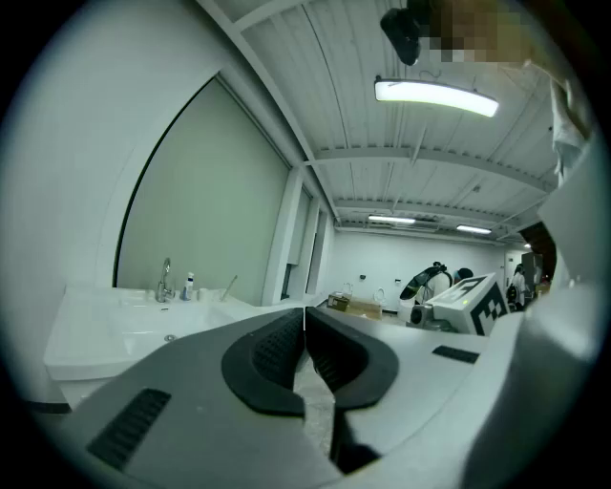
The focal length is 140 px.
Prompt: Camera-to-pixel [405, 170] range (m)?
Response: 1.90

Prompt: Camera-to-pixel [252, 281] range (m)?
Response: 1.50

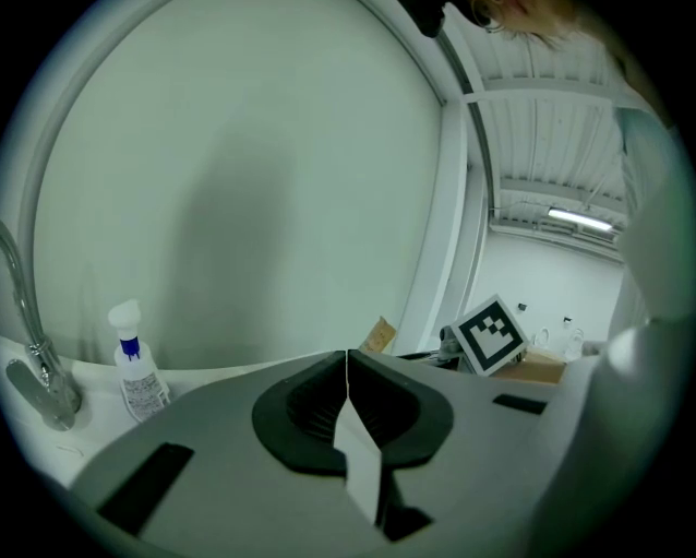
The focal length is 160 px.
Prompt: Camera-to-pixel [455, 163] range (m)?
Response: 0.81

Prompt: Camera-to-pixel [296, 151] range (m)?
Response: 0.34

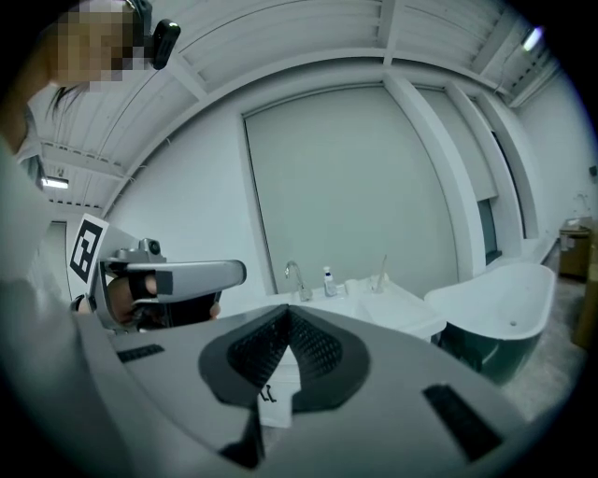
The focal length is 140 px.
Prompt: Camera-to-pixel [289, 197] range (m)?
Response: 1.01

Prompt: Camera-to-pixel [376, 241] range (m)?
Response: 0.89

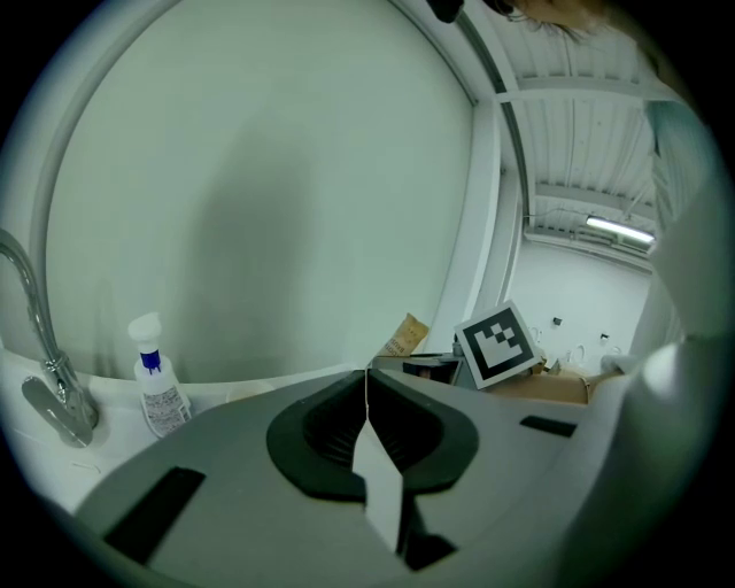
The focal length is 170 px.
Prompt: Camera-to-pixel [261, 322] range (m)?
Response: 0.36

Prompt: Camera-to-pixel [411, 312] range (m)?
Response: 0.79

